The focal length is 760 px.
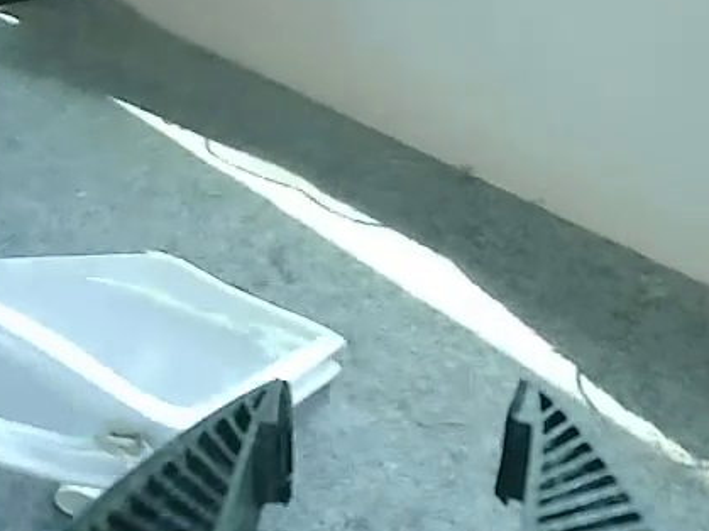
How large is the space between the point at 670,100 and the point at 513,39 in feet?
0.354

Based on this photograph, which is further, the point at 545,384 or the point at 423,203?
the point at 423,203

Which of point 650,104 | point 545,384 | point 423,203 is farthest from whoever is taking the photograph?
point 423,203

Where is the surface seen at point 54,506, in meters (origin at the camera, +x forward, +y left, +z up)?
(0.318, 0.125, -0.100)

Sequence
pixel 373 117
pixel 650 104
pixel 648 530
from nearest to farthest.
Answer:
1. pixel 648 530
2. pixel 650 104
3. pixel 373 117

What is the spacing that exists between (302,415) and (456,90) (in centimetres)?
28.2

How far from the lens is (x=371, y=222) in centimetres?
49.8

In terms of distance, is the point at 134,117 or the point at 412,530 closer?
the point at 412,530

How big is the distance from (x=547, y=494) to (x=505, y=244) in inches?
16.07

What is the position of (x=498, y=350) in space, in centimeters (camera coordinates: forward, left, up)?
(42.1, -7.9, -4.7)

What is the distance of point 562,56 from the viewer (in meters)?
0.487

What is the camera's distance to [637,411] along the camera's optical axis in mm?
398

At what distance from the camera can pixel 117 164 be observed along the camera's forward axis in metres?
0.512

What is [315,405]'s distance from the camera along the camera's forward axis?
0.375 m

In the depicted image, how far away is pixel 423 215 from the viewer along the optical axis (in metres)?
0.513

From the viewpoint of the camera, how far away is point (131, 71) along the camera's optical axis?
0.615 meters

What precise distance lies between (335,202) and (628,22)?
0.210m

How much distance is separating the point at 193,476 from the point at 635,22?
432 millimetres

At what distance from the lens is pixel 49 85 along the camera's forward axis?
581mm

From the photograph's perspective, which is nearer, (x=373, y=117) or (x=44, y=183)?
(x=44, y=183)

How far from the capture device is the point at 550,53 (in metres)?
0.491

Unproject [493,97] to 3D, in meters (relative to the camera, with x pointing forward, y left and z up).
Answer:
(0.529, -0.096, 0.117)

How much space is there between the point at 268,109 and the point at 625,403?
0.347 m
